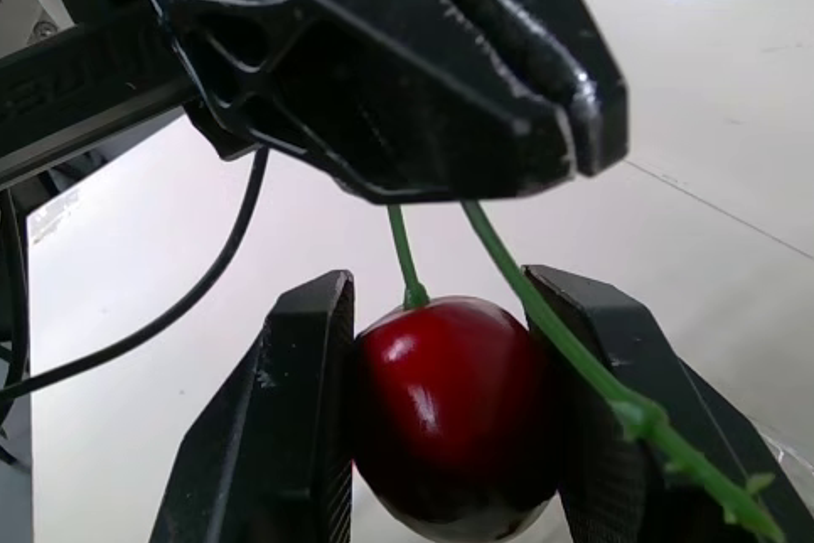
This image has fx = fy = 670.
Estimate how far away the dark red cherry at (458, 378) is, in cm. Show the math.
Actual size: about 2.3 cm
Endpoints: (351, 378), (550, 378)
Apparent size = 550 - 351 = 199 px
Depth = focal length * actual size / apparent size = 670 * 2.3 / 199 = 7.7 cm
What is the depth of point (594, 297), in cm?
8.0
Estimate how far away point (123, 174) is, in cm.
63.0
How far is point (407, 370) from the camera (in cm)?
7.5
